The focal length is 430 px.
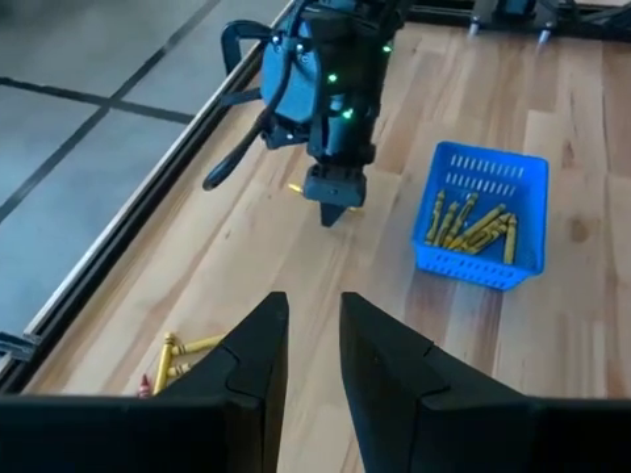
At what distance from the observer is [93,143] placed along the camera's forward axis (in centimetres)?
200.4

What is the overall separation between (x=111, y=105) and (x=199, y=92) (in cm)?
48.2

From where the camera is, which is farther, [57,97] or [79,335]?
[57,97]

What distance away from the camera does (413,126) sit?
60.2 cm

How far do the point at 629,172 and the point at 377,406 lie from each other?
1.936 feet

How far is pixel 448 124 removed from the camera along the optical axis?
602 millimetres

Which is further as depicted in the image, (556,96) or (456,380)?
(556,96)

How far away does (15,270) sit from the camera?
60.97 inches

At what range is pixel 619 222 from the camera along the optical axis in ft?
1.605

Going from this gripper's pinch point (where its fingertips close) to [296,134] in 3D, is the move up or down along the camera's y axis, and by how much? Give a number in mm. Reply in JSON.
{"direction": "up", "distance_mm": 118}

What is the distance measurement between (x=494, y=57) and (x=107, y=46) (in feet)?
8.696

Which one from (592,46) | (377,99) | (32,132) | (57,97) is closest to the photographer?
(377,99)

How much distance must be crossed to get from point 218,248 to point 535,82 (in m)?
0.521

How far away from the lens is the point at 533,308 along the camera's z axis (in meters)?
0.431

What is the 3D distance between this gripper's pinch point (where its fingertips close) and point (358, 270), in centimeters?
35.7

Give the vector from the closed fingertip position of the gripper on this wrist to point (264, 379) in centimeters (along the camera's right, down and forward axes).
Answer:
(-0.8, 0.1, -4.7)

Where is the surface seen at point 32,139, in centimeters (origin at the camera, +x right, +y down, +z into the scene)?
(-145.0, -49.6, 204.8)

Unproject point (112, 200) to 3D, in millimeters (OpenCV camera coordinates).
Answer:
(-875, -156, 1760)

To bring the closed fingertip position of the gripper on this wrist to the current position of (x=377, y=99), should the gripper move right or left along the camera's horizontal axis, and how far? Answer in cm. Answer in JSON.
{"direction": "right", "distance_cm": 5.6}

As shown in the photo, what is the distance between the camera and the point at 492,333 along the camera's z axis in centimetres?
41.6

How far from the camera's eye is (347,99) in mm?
379

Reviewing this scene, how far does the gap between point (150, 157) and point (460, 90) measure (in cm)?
161.4

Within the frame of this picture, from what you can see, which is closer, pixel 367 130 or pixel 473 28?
pixel 367 130

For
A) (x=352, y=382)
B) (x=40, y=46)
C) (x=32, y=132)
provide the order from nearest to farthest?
(x=352, y=382)
(x=32, y=132)
(x=40, y=46)

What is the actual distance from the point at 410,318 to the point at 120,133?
6.653 ft

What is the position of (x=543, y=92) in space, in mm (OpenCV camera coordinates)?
(323, -205, 634)

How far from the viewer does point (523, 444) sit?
40 millimetres
